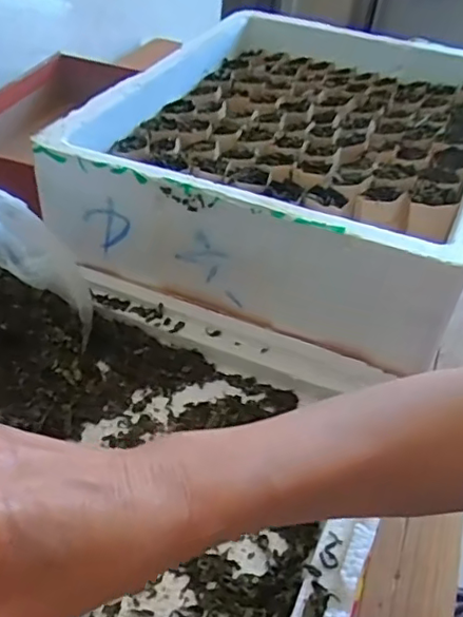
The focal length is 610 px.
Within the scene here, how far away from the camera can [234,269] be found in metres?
0.501

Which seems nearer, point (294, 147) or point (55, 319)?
point (55, 319)

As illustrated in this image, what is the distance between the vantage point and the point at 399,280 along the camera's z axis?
44.2 cm

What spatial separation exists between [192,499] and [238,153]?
0.451 metres

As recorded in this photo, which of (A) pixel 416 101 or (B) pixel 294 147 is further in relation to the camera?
(A) pixel 416 101

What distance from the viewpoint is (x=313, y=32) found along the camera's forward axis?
822 mm

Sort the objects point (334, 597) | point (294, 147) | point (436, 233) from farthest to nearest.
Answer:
1. point (294, 147)
2. point (436, 233)
3. point (334, 597)

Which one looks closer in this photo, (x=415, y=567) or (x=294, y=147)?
(x=415, y=567)

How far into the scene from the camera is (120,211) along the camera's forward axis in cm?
50.7

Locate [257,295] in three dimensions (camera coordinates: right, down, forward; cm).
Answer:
(2.2, -1.0, 50.7)

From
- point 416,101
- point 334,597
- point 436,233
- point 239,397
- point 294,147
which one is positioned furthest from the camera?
point 416,101

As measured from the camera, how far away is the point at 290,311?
500 millimetres

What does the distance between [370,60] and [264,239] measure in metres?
0.480

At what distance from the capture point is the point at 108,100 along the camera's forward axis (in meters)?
0.584

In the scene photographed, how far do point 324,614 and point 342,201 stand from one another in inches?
13.25

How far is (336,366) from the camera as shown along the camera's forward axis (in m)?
0.491

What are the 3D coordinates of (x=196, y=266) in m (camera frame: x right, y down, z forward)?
(-0.030, -0.036, 0.514)

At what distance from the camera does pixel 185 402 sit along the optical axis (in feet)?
1.599

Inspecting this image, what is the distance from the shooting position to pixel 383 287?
450 millimetres

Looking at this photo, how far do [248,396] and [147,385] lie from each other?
84 mm

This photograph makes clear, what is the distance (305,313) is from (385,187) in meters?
0.168

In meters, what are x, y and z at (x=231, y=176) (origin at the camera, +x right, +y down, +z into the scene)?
(0.000, -0.119, 0.555)

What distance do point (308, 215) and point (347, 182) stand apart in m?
0.144
